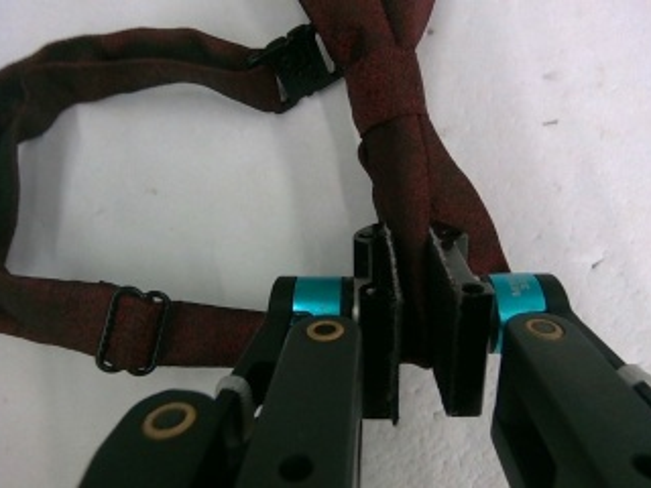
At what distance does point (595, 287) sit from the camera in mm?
116

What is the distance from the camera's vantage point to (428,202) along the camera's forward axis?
8.8 cm

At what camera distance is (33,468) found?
0.369 ft

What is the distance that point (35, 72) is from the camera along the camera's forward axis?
0.345 feet

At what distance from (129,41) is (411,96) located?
69 millimetres

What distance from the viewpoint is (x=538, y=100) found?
4.96 inches

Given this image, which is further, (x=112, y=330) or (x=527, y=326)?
(x=112, y=330)

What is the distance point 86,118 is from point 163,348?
0.242 feet

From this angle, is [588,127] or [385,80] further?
[588,127]

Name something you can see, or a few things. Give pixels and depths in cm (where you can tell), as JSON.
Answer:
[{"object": "black clasp", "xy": [300, 62], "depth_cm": 10.4}, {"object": "black slider", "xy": [133, 330], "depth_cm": 9.1}, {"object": "dark red bow tie", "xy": [407, 131]}]

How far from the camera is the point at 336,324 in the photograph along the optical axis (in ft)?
0.223

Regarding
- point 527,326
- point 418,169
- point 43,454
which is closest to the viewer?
point 527,326

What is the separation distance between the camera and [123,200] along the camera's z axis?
124mm

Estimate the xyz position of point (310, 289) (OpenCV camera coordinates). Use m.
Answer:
(-0.003, 0.008, 0.080)

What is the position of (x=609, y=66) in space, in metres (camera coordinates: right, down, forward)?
(0.087, -0.054, 0.127)

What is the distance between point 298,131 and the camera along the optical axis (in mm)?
126

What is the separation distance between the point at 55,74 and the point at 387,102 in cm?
7.8

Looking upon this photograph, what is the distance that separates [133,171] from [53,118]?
23 millimetres
